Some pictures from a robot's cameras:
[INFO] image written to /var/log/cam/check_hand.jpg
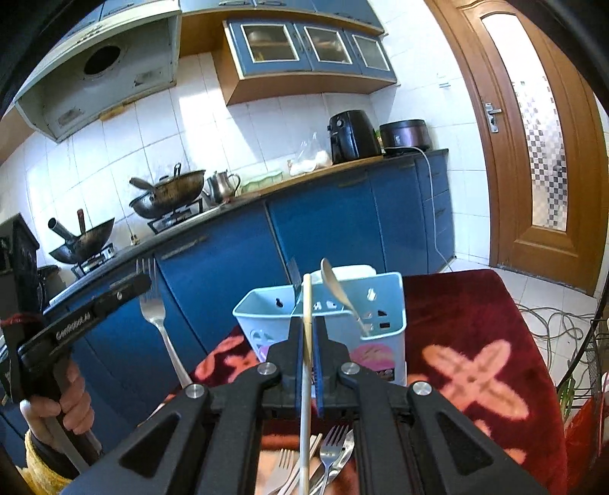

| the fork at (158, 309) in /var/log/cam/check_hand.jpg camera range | 19.2 centimetres |
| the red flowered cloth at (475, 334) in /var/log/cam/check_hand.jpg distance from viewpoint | 27.0 centimetres |
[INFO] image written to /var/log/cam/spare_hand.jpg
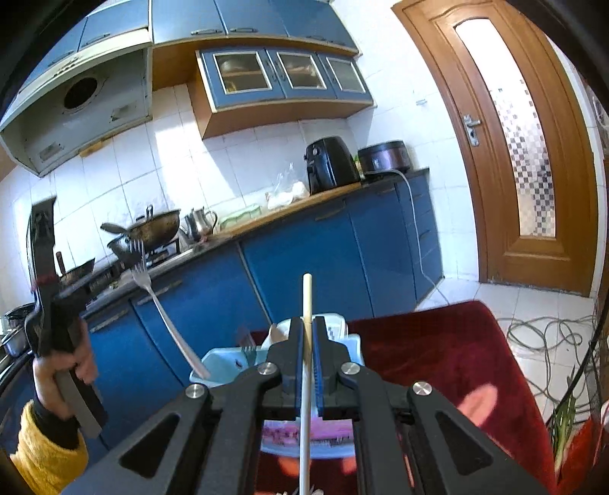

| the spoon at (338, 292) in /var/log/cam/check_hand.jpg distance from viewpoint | 25.6 centimetres |
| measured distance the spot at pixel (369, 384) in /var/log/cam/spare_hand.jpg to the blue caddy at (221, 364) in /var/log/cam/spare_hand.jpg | 25.6 centimetres |
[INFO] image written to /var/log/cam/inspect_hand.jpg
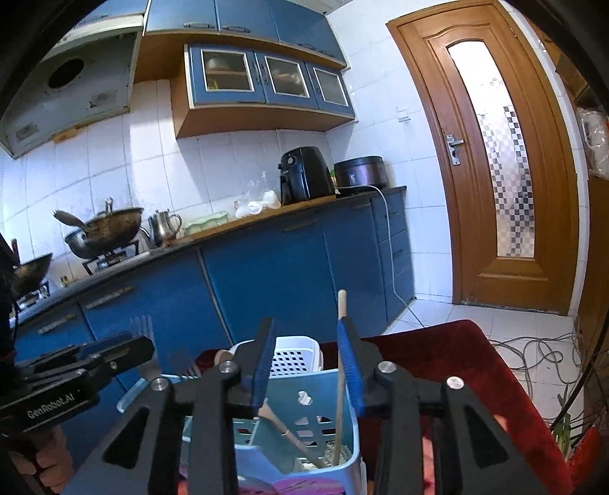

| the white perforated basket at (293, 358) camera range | 30.3 centimetres |
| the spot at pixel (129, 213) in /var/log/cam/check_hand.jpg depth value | 88.5 centimetres |
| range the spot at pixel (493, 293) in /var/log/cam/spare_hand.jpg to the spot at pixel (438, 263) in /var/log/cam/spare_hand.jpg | 45.5 centimetres |
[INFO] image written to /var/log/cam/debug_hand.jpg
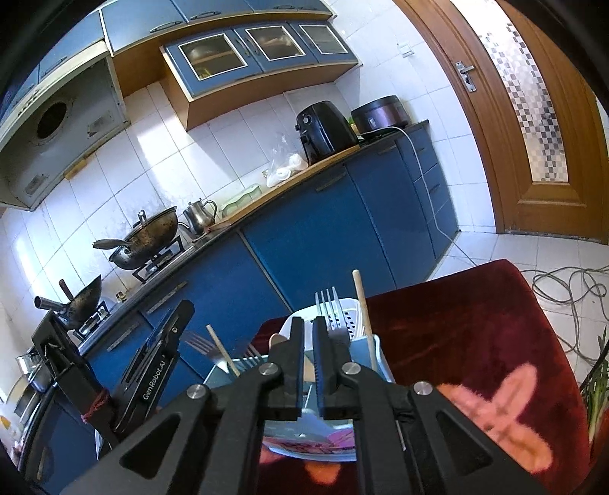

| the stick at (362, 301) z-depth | 16.8 centimetres |
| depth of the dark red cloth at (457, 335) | 26.2 centimetres |
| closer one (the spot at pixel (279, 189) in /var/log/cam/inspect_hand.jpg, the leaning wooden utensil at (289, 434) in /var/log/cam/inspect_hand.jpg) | The leaning wooden utensil at (289, 434) in /var/log/cam/inspect_hand.jpg |
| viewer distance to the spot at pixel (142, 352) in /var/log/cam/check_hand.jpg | 59.3 centimetres |
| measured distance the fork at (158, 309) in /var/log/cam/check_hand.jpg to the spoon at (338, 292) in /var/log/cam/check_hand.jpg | 19.2 centimetres |
